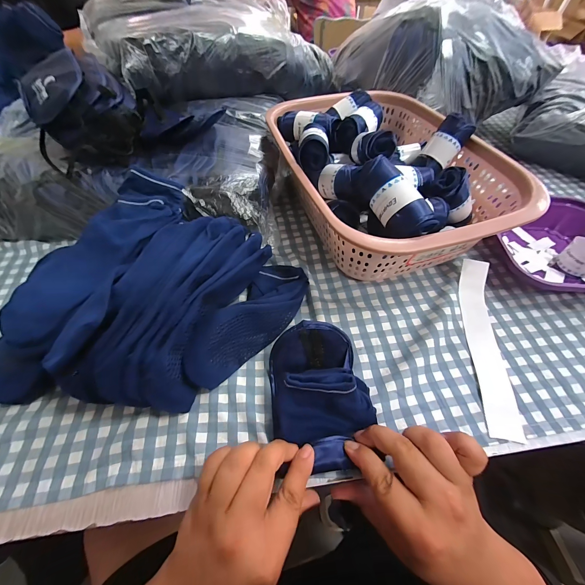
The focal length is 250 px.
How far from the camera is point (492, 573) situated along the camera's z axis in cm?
18.6

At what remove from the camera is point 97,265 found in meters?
0.260

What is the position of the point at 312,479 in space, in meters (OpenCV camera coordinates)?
(0.018, 0.169, 0.227)

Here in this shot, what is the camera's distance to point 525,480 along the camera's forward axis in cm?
66.3

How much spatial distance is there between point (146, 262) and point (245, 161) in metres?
0.215

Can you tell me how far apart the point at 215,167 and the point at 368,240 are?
24.5cm

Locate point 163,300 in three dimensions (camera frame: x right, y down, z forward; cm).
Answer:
(-11.8, 0.8, 23.2)

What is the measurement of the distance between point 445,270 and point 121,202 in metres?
0.435

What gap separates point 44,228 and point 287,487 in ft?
1.531

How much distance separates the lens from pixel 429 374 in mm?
280

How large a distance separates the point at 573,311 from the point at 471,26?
20.43 inches

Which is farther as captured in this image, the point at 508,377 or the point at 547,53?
the point at 547,53

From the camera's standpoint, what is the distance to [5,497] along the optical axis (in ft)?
0.718

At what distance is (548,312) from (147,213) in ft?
1.694

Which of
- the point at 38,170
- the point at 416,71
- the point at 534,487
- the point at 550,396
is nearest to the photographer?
the point at 550,396

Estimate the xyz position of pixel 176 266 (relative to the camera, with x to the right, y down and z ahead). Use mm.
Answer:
(-116, -25, 254)

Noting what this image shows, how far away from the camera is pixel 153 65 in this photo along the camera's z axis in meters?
0.386

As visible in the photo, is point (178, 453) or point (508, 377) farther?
point (508, 377)

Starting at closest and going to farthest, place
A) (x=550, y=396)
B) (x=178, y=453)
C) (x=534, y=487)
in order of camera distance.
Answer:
(x=178, y=453) → (x=550, y=396) → (x=534, y=487)

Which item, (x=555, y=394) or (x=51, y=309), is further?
(x=555, y=394)

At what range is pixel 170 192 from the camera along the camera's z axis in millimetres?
316

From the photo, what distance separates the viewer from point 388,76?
0.504 m

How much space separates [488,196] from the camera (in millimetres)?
357
